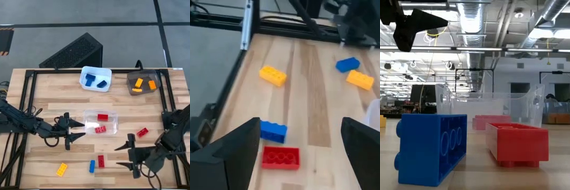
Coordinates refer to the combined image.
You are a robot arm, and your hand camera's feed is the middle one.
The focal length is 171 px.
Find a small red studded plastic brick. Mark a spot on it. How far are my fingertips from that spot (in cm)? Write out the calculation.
Where the fingertips would meet: at (301, 124), depth: about 10.9 cm
Small red studded plastic brick: at (280, 158), depth: about 29.0 cm
Ahead = object depth - fingertip depth = 29.0 - 10.9 = 18.1 cm
Right of the fingertips: about -1.8 cm
Down from the fingertips: about 8.9 cm
Straight-line distance = sqrt(ahead^2 + right^2 + down^2) = sqrt(18.1^2 + (-1.8)^2 + 8.9^2) = 20.2 cm
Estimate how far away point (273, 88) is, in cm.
42.6
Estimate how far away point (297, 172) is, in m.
0.293
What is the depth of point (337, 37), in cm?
59.3
